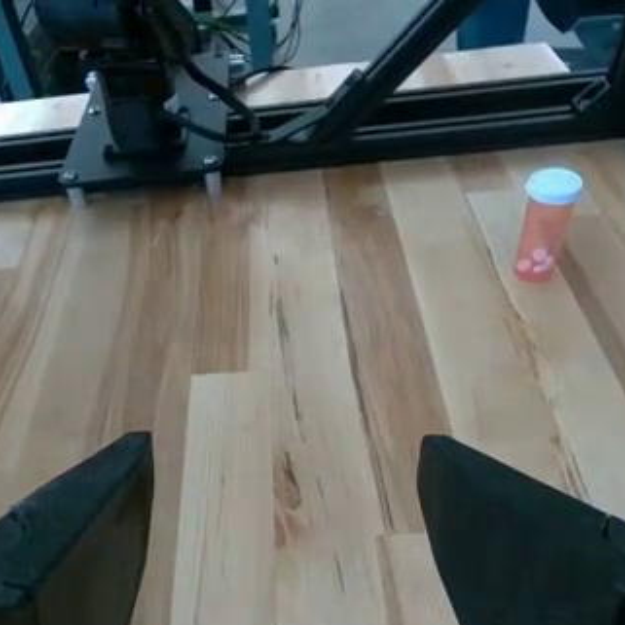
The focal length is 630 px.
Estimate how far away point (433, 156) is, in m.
0.492
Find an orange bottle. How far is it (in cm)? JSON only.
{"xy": [555, 183], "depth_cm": 34.6}
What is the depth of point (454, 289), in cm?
38.7
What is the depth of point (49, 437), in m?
0.346
